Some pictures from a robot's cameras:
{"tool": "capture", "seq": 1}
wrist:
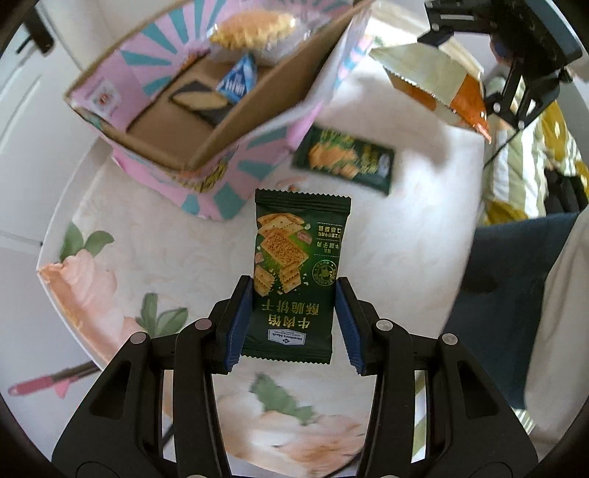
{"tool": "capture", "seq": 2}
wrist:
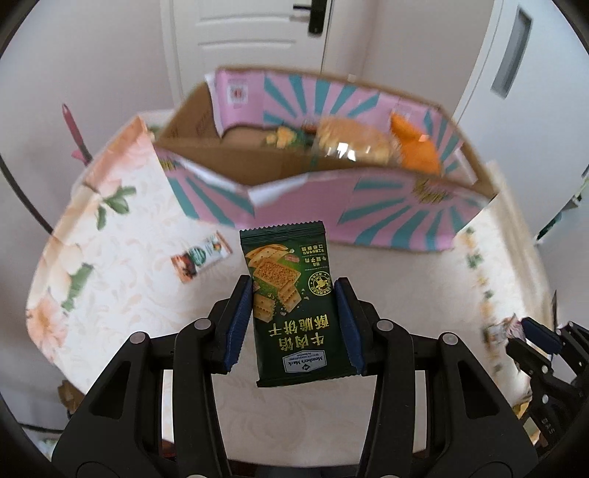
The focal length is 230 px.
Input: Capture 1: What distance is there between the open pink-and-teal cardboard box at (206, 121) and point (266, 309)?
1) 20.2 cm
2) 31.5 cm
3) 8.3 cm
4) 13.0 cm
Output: 1
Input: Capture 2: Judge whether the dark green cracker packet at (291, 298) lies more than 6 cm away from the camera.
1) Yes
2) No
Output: 1
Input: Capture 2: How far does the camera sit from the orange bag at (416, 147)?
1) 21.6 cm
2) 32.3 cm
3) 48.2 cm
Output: 1
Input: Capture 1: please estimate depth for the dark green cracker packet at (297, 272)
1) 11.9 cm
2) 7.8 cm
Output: 1
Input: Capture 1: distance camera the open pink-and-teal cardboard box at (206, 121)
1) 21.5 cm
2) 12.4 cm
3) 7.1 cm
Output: 1
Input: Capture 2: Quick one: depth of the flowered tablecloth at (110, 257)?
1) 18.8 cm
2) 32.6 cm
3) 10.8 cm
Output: 1
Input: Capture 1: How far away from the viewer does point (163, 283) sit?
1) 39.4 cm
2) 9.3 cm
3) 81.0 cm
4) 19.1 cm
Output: 4
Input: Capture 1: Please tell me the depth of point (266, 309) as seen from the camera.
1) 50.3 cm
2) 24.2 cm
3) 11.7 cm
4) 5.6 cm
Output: 3
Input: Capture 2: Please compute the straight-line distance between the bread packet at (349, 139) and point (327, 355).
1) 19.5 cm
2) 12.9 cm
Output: 1
